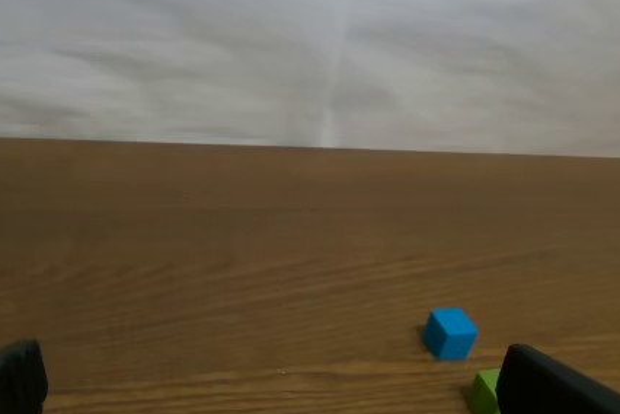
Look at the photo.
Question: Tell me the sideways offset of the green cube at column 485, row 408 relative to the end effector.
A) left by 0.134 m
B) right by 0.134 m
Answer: B

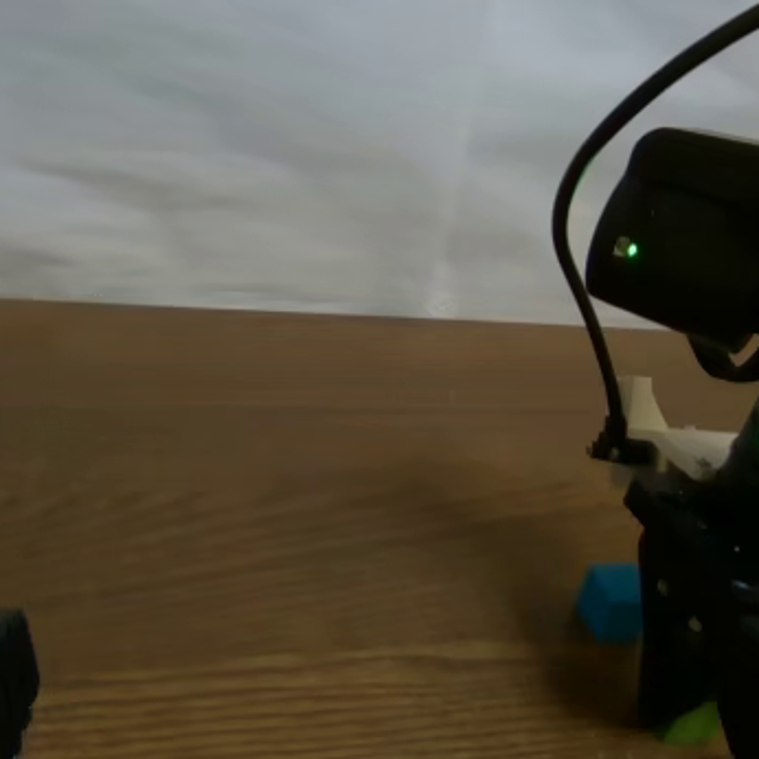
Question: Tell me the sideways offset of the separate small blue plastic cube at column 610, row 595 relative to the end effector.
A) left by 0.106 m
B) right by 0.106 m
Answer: B

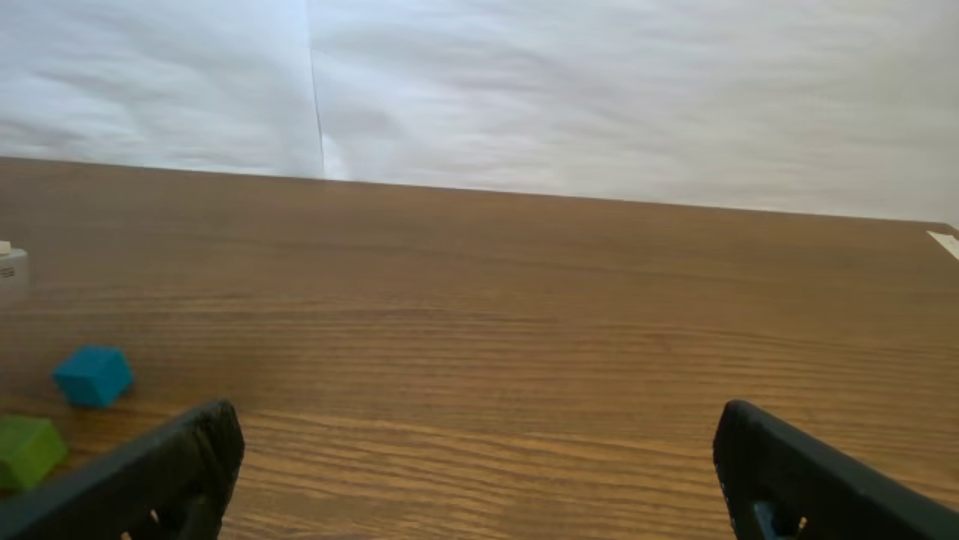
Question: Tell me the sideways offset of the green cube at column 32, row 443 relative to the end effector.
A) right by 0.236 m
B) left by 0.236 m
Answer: B

